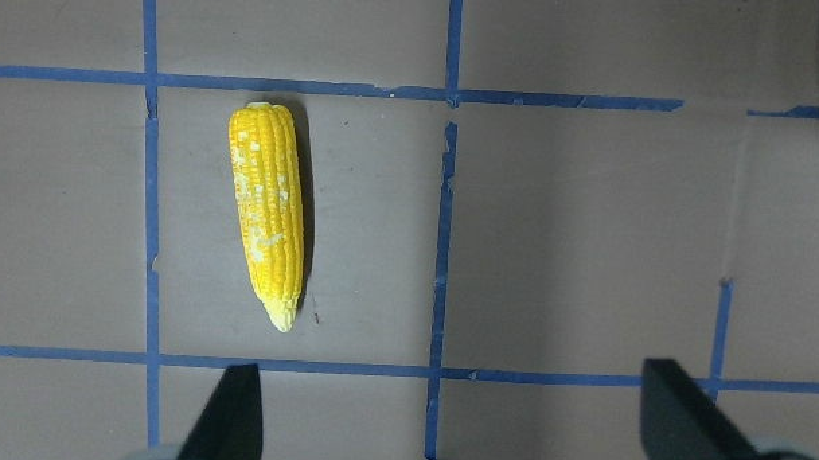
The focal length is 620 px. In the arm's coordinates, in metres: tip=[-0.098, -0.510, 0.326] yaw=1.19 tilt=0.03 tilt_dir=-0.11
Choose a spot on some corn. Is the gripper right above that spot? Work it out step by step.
Corn: at (264, 154)
Going straight down, the gripper lands at: (412, 164)
Error right in the image: about -0.109 m
Error up in the image: about 0.018 m
Image right, in the arm's axes = (cos(yaw), sin(yaw)) = (cos(1.19), sin(1.19)) = (0.372, 0.928)
Image up, in the arm's axes = (-sin(yaw), cos(yaw)) = (-0.928, 0.372)
Move = error right * image right + error up * image up = -0.109 * (0.372, 0.928) + 0.018 * (-0.928, 0.372) = (-0.057, -0.094) m
New position = tip + move = (-0.098, -0.510) + (-0.057, -0.094) = (-0.155, -0.604) m
Distance to move = sqrt((-0.057)^2 + (-0.094)^2) = 0.110 m
Lined up (within 0.02 m)? 0.110 >= 0.02, so no
